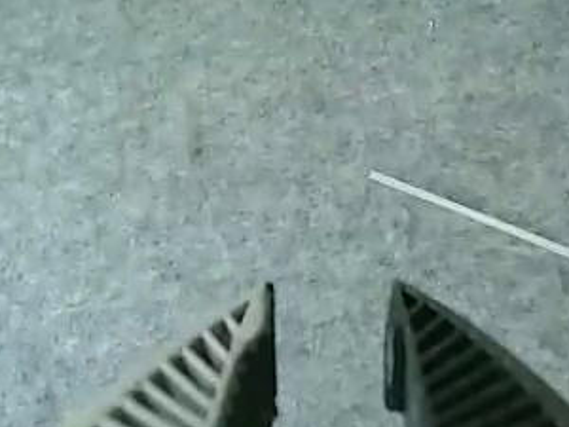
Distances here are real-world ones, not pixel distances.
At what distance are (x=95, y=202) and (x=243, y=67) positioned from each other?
0.08m

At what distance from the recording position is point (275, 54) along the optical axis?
34.9 cm

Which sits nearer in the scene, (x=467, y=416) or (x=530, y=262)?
(x=467, y=416)

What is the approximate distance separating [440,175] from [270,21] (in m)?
0.10

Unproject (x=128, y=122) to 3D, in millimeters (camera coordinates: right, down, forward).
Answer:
(-65, -38, 363)

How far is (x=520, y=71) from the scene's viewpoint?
0.31 m

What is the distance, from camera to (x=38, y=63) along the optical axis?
0.39 metres

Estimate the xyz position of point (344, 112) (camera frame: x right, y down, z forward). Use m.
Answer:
(0.023, -0.039, 0.328)

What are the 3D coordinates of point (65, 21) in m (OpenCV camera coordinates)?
(-0.099, -0.087, 0.395)

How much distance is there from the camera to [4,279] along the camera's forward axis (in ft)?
1.17

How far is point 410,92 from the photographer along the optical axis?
32.1 centimetres

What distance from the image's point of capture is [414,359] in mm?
112

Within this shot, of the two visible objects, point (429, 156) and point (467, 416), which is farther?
point (429, 156)

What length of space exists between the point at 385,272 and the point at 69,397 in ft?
0.42

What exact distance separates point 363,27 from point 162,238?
0.12 metres

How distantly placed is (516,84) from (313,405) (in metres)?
0.14

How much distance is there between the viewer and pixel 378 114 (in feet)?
1.06

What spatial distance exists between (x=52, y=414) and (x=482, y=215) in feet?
0.57

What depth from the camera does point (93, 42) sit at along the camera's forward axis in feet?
1.26

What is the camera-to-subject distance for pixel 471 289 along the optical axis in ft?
0.94

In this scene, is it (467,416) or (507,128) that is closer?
(467,416)
